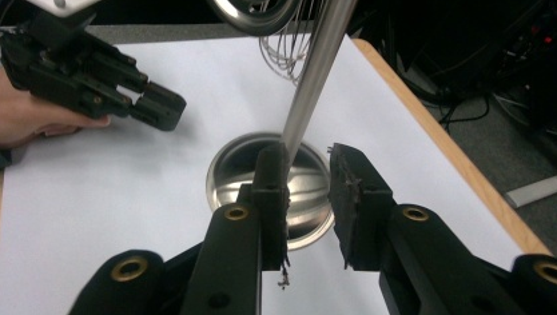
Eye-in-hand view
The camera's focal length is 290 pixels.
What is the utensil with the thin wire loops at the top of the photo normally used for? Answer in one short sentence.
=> It looks like a whisk, which is normally used for beating or mixing food.
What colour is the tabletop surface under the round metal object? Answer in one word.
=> White
What distance is there between the surface at x=418, y=48 and the spot at x=315, y=76?
=> 135.6 cm
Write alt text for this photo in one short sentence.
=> Black gripper jaws reach over a shiny round metal object on a white surface, with a hand holding another black gripper at the left.
distance from camera to the spot at x=315, y=76?
=> 19.3 cm
